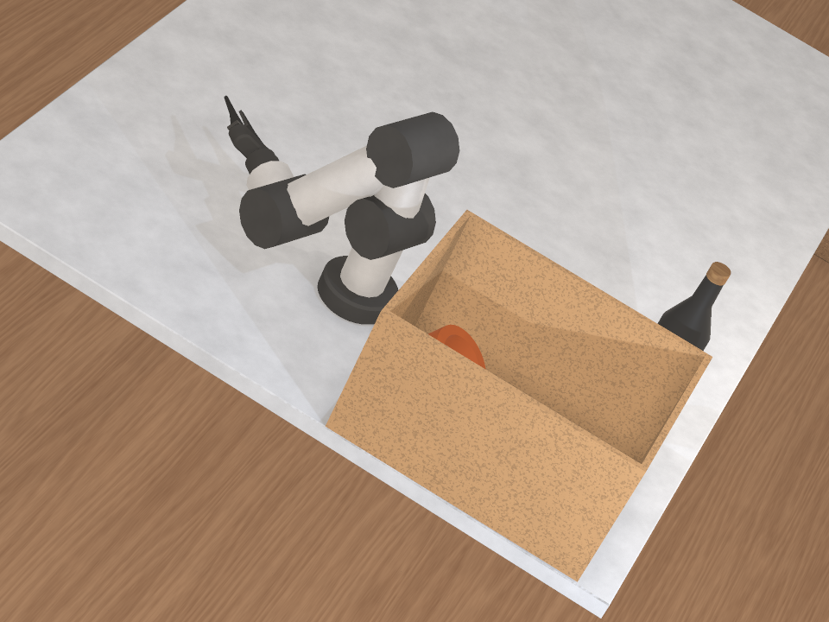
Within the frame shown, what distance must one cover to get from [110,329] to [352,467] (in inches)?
21.56

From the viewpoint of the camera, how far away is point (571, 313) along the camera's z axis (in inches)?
124.70

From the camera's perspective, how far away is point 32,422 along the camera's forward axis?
4.148 metres

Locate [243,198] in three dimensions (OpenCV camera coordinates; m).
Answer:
(-0.243, -0.160, 3.206)

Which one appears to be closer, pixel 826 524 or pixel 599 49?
pixel 599 49

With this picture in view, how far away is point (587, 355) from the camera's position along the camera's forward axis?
3191 millimetres

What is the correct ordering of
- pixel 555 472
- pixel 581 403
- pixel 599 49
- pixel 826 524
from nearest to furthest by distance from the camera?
pixel 555 472 → pixel 581 403 → pixel 599 49 → pixel 826 524

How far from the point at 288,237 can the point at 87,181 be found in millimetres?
314

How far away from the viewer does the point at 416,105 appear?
3717 mm

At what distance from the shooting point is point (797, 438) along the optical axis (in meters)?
4.965

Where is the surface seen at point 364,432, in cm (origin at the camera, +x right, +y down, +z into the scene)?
(-6.7, 16.4, 303.9)

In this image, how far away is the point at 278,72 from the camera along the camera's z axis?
11.944 feet

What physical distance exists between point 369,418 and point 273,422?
1.380 meters

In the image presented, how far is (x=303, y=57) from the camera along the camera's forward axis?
12.139 ft

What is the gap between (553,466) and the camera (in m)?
2.938

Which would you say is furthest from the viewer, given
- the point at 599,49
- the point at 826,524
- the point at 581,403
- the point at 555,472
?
the point at 826,524

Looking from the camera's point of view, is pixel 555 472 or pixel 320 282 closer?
pixel 555 472

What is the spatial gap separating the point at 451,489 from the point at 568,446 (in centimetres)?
19.9

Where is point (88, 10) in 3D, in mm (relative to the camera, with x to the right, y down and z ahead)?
(-749, -690, 5175)

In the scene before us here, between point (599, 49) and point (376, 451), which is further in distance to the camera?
point (599, 49)

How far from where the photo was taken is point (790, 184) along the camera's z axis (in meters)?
3.966

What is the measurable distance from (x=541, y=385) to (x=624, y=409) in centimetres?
12.6

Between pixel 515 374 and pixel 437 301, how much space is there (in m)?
0.155
